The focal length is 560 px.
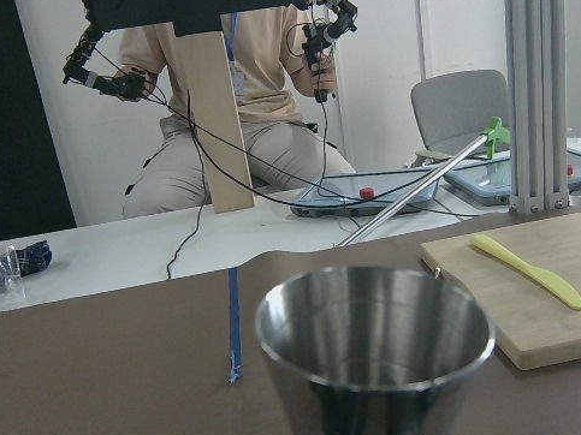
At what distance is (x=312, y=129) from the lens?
5.445 feet

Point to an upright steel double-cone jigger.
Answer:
(375, 358)

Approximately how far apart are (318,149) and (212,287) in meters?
0.963

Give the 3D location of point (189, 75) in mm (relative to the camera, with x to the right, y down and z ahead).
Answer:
(-215, -305, 1204)

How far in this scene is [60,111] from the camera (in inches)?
95.48

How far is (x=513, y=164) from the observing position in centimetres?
68.4

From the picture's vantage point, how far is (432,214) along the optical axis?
1.056 metres

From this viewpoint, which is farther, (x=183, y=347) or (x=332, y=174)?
(x=332, y=174)

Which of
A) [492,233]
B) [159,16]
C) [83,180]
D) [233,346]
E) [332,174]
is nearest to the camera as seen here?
[233,346]

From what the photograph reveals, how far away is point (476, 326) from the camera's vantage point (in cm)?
20.6

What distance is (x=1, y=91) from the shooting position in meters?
2.289

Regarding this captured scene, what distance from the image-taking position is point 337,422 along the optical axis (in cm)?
18.0

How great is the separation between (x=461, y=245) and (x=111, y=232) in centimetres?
89.9

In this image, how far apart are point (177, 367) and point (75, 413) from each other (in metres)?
0.087

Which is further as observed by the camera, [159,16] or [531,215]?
[159,16]

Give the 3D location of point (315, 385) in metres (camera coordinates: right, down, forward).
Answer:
(0.008, 0.053, 0.178)

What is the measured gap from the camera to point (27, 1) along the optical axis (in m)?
2.299

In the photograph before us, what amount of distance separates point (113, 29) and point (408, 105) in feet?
5.728
